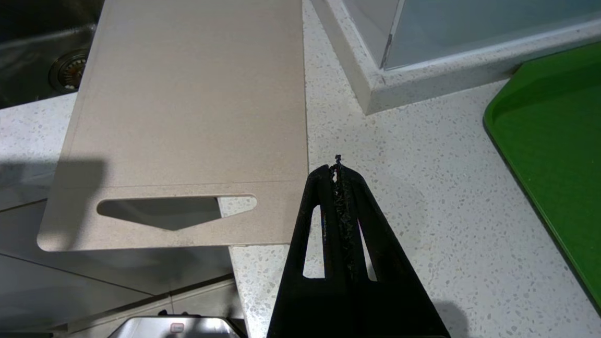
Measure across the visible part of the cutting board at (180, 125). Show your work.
True span ≈ 25.0 cm
Edges: (69, 125), (305, 125)
Span in the image = 305 - 69 = 236 px
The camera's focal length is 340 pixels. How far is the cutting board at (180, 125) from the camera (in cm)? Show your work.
Distance from the camera = focal length × true span / span in the image = 340 × 25.0 / 236 = 36.0 cm
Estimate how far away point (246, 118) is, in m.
0.35
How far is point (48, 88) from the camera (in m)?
0.69
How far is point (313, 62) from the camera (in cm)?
39.1
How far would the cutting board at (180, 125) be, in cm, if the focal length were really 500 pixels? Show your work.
Distance from the camera = focal length × true span / span in the image = 500 × 25.0 / 236 = 53.0 cm
